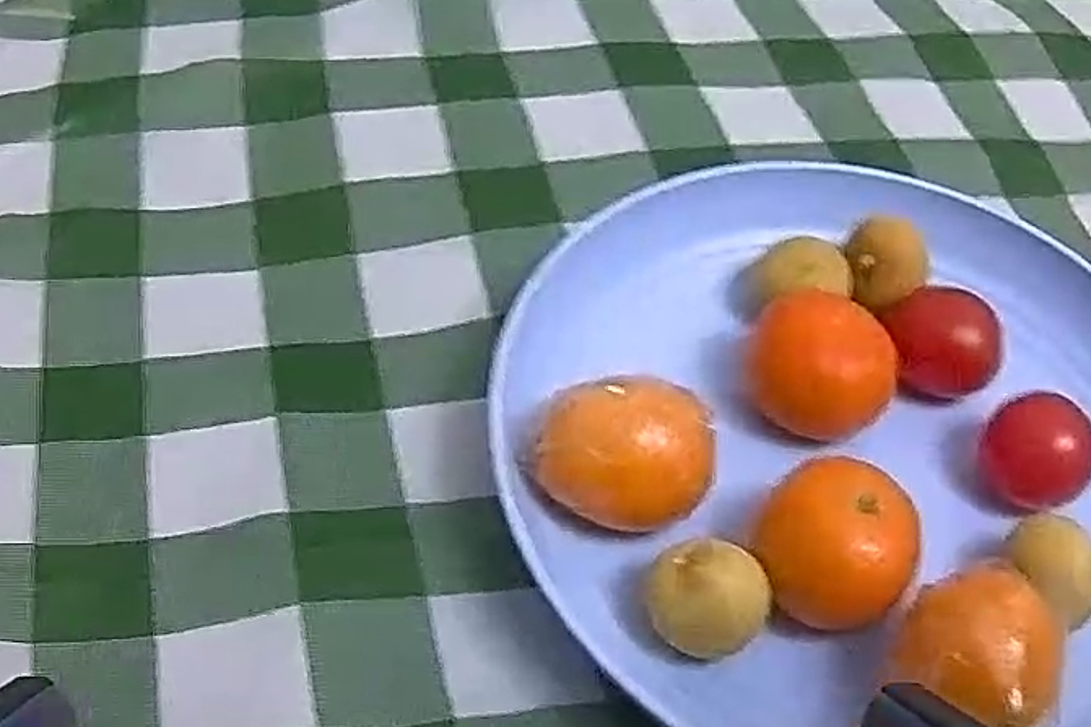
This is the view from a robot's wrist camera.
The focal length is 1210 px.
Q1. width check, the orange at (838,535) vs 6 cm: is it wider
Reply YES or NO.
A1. NO

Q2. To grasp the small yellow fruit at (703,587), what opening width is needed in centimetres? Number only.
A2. 2.6

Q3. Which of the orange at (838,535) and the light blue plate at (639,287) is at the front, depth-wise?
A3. orange

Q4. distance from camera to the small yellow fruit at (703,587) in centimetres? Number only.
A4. 24.5

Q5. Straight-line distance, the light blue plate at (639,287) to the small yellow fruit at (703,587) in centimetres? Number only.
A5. 9.9

